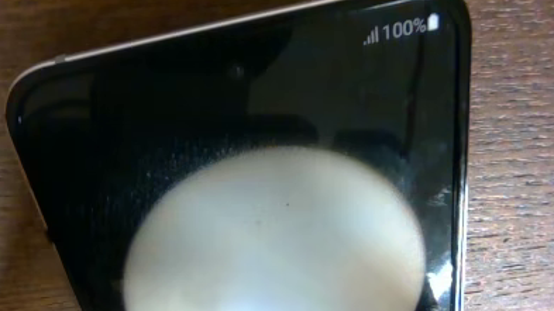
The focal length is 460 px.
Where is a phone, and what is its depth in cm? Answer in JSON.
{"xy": [331, 73], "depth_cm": 7.0}
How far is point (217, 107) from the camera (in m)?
0.071
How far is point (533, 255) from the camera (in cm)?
9.6
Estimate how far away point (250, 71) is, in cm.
6.9
